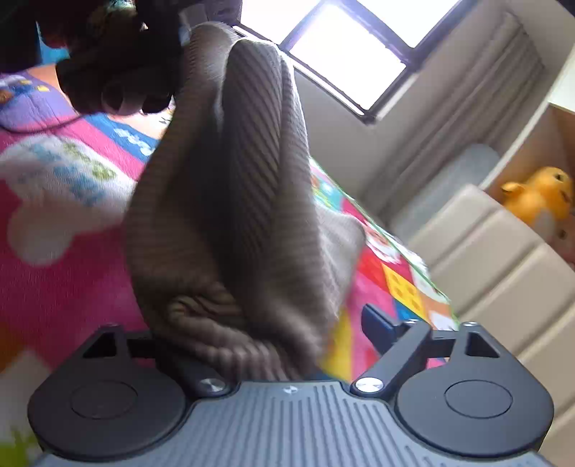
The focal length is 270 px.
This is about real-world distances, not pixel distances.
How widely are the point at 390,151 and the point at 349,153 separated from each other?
0.831ft

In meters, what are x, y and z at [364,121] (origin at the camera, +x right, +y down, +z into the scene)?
(0.441, -0.723, 1.415)

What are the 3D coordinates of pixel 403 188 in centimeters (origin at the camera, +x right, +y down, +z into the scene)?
(67.9, -33.7, 147.9)

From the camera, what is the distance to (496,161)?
3.694 feet

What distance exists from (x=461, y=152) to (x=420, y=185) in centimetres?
35.1

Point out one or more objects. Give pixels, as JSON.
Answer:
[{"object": "dark-framed window", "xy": [345, 53]}, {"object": "orange plush toy", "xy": [538, 198]}, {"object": "shelf", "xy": [560, 93]}]

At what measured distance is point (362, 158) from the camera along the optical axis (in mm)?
1468

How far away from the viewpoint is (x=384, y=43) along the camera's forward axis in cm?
113.6

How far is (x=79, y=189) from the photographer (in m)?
0.14

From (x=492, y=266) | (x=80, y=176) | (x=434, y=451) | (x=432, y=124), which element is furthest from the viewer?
(x=432, y=124)

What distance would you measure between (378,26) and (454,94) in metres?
0.60

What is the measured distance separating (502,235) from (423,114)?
108.6cm

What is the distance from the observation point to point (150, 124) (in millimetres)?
301

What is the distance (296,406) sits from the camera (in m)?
0.05

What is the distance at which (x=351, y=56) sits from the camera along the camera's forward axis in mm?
1194

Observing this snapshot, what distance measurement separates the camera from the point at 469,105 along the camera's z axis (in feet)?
3.91

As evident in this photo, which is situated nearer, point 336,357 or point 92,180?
point 92,180

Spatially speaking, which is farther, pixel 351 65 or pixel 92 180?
pixel 351 65
